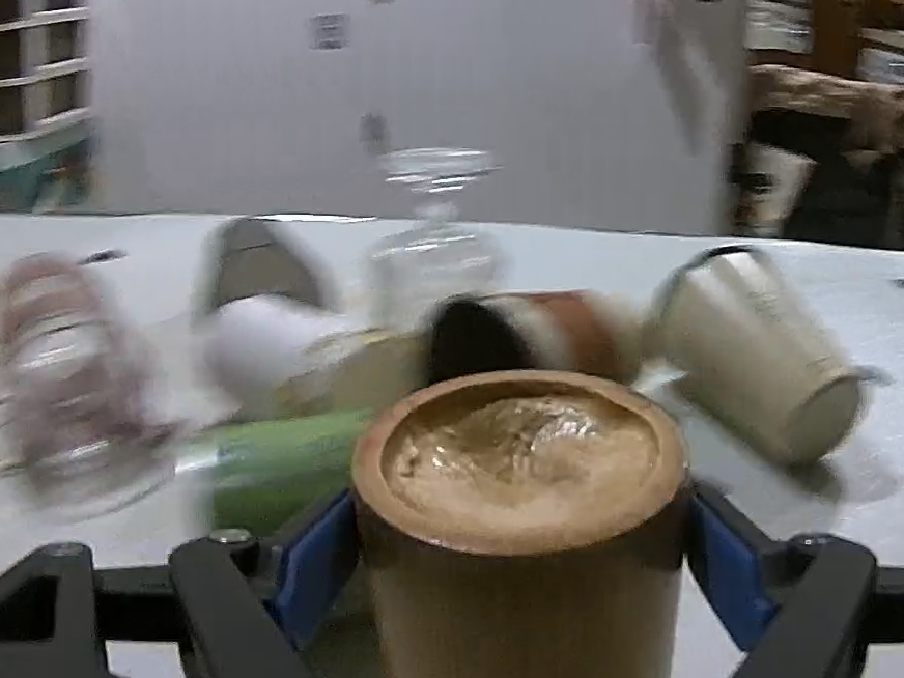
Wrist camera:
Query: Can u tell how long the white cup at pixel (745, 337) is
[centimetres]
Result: 11.9 cm
